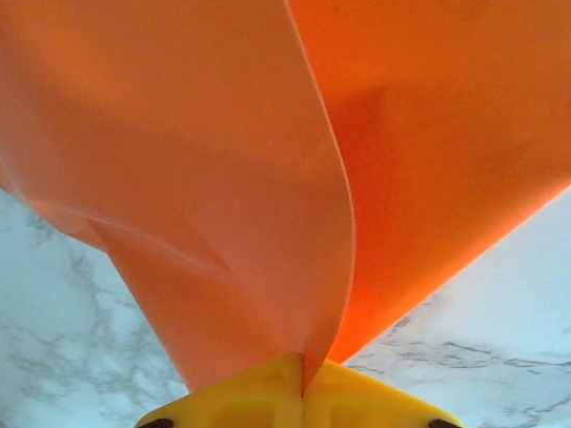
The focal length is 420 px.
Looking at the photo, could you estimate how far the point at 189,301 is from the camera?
145 millimetres

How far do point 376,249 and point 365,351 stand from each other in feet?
0.171

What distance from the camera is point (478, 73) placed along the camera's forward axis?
0.263 ft

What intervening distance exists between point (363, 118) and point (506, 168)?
3.2cm

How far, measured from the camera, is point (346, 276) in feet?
0.356

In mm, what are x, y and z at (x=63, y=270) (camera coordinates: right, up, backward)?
(-113, -29, -212)

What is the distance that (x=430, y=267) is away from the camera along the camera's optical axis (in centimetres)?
10.4

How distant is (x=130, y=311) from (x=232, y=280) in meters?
0.096

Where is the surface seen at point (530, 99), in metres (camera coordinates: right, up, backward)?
(0.048, 0.022, -0.079)

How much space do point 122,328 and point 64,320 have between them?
0.054 meters

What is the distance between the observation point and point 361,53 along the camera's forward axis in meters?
0.087

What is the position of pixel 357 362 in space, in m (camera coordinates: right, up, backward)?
(0.026, -0.053, -0.147)

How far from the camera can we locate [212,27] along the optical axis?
97 millimetres

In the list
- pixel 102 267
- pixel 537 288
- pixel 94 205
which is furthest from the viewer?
pixel 102 267

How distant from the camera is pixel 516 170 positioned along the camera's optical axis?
0.085m

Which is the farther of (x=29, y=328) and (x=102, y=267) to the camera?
(x=29, y=328)

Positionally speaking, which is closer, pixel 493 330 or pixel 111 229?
pixel 493 330

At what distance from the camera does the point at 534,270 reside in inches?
3.90

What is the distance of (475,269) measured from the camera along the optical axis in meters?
0.106

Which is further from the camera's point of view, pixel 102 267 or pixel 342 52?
pixel 102 267

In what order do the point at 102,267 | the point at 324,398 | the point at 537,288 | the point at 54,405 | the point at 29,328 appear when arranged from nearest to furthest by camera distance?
the point at 324,398
the point at 537,288
the point at 102,267
the point at 29,328
the point at 54,405

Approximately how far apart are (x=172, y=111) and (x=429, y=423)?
0.310ft
